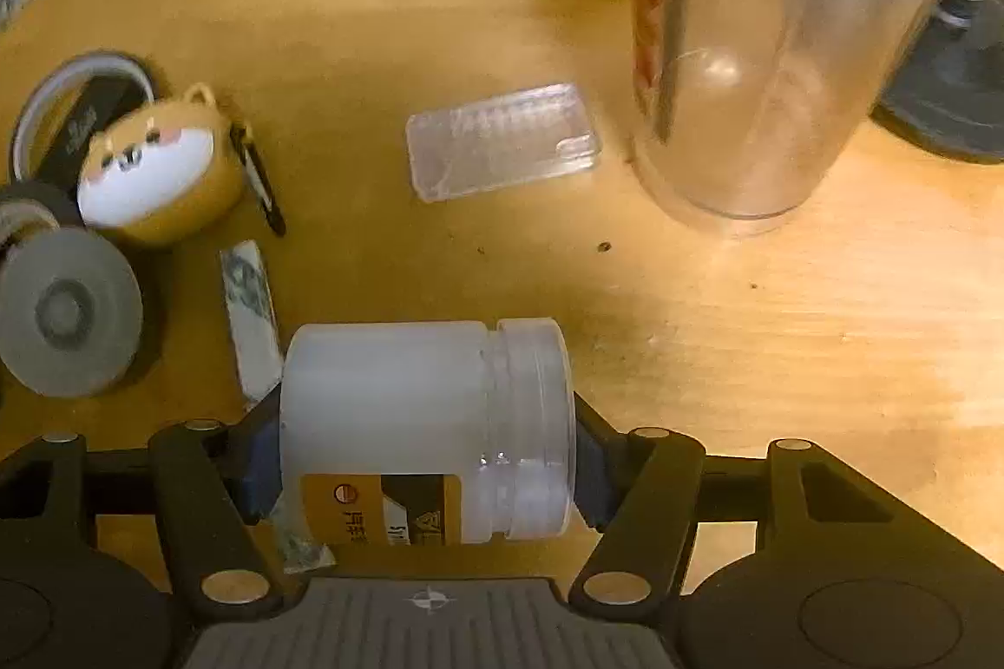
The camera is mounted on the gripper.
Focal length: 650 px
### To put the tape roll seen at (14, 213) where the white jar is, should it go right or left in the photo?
Right

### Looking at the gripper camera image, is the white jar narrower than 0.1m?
Yes

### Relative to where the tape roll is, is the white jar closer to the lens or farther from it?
Closer

